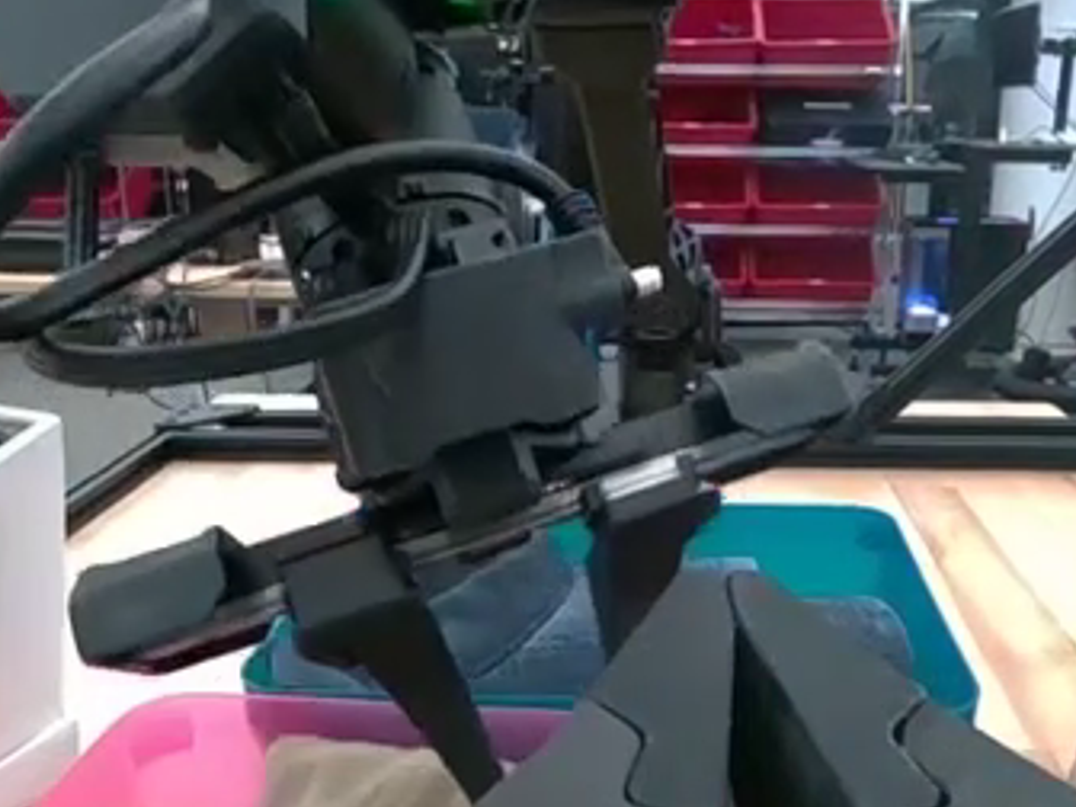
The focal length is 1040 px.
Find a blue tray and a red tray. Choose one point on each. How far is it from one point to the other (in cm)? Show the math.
Blue tray: pixel (827, 549), depth ≈ 50.7 cm
Red tray: pixel (821, 30), depth ≈ 349.4 cm
Difference across the image ≈ 155.0 cm
Depth difference = 349.4 - 50.7 = 298.7 cm
Straight-line distance = √(difference across the image² + depth difference²) = √(155.0² + 298.7²) = 336.5 cm
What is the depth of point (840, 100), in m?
3.55
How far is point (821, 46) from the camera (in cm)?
347.4
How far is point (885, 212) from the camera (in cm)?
355.2
